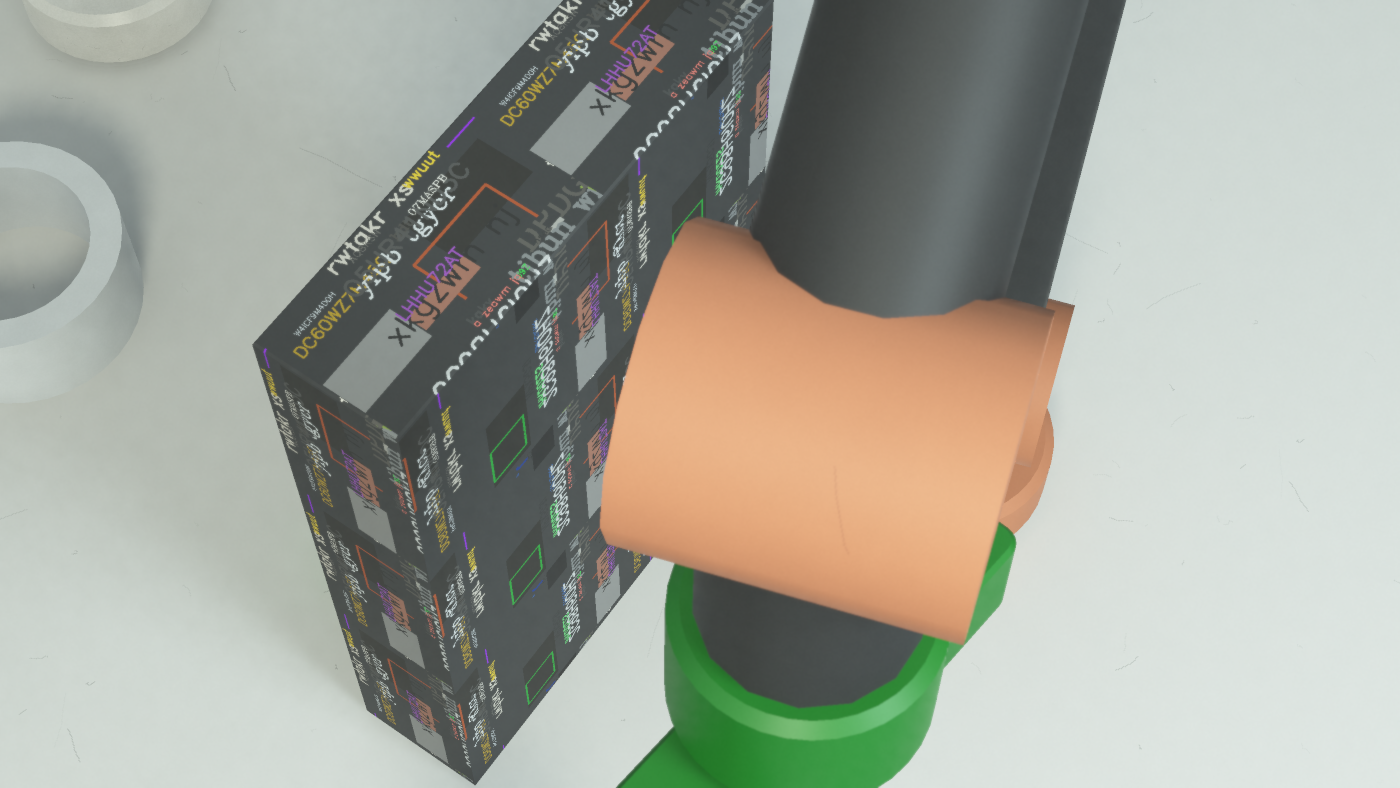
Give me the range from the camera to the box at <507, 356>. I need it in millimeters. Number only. 766
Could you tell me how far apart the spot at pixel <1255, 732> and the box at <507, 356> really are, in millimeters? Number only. 399
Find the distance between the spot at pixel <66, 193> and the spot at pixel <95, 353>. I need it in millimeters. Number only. 71
